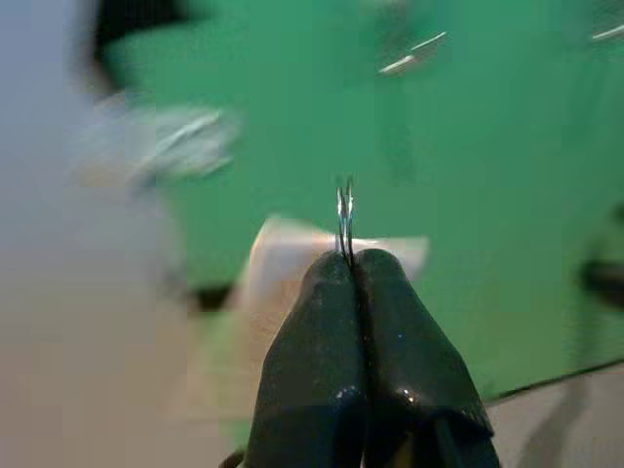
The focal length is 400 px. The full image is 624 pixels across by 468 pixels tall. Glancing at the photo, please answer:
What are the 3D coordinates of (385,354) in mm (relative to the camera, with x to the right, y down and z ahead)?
(11, 19, 62)

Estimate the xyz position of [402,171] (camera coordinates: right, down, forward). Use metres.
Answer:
(0.039, -0.028, 0.178)

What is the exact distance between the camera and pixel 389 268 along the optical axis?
0.266 feet

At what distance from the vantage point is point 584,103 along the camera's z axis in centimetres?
19.1

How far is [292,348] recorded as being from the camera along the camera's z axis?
0.206ft

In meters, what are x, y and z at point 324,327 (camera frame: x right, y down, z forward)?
(0.001, 0.015, 0.065)

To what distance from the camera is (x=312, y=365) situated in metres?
0.059

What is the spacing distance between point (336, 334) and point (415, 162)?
5.15 inches

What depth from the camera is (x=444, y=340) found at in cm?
6.5

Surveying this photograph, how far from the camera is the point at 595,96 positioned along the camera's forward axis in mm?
191

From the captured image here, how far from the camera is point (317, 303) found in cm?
6.9

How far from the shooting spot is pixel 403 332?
0.210 feet

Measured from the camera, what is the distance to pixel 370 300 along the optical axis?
72 millimetres
